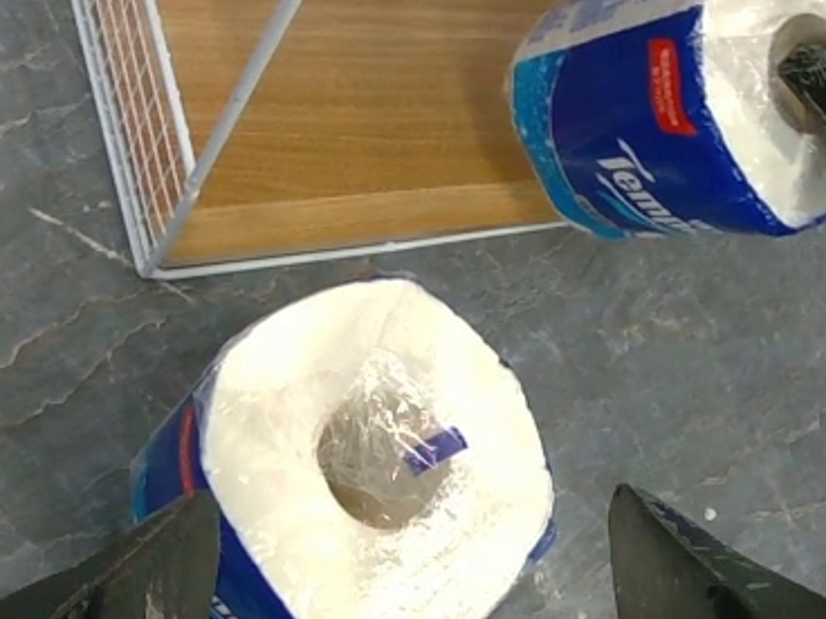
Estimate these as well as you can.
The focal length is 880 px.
[request] One person says the plain white roll at (360,371) is left of the blue-white paper towel roll at (661,124) in the camera view; another says right. Which word did the correct person use: right or left?
[reply] left
[request] With y measured downward from the top of the image, whose center has the lower y number, the plain white roll at (360,371) or the blue-white paper towel roll at (661,124)?
[reply] the blue-white paper towel roll
[request] A point further along the ray from the blue-white paper towel roll at (661,124) past the plain white roll at (360,371) lies on which side of the plain white roll at (360,371), left or right?
[reply] left
